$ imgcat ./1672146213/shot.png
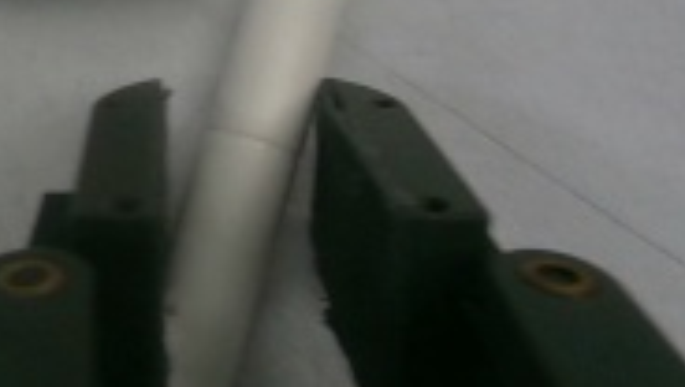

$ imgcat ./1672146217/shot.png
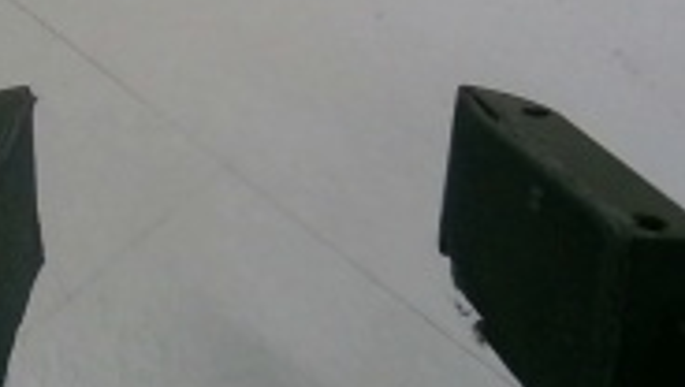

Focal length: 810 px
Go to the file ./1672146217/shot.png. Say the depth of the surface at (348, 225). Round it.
17cm
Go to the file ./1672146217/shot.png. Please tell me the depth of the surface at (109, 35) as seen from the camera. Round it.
20cm
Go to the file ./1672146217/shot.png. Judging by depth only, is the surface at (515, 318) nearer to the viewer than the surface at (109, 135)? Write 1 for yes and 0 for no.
1
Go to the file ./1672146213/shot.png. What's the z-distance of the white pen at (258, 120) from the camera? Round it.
10cm
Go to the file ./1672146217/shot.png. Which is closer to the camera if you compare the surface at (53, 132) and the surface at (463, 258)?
the surface at (463, 258)
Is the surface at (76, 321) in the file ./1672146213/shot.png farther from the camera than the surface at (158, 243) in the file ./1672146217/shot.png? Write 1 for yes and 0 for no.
0
